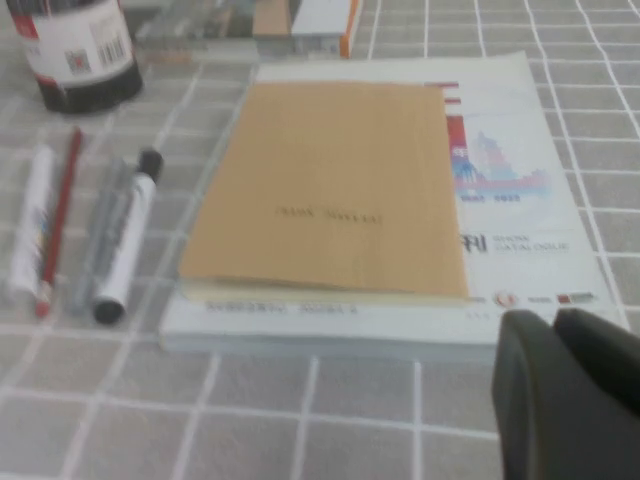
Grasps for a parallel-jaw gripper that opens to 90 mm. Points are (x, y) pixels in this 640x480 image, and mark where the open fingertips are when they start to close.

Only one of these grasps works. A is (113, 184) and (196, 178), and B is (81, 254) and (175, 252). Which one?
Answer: B

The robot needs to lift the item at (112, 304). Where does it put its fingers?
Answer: [[104, 230], [165, 227]]

